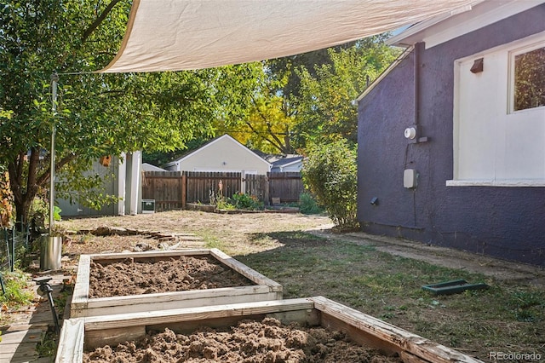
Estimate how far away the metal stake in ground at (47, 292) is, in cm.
297.8
